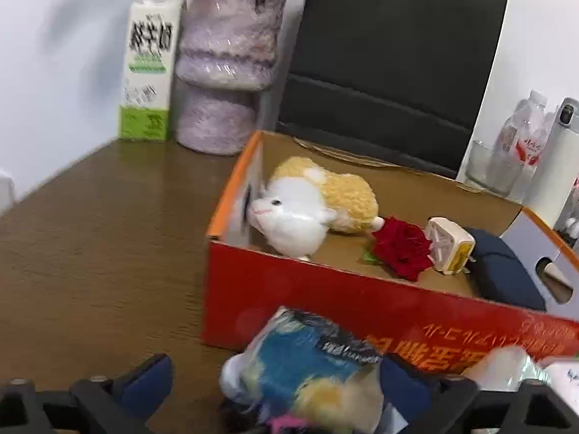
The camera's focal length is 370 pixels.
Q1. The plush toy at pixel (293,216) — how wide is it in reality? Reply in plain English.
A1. 2.4 in, roughly.

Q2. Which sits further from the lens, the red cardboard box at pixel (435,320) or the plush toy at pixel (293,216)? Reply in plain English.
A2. Probably the plush toy.

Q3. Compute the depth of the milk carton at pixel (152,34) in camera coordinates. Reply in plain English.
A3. The milk carton at pixel (152,34) sits about 15.5 in away.

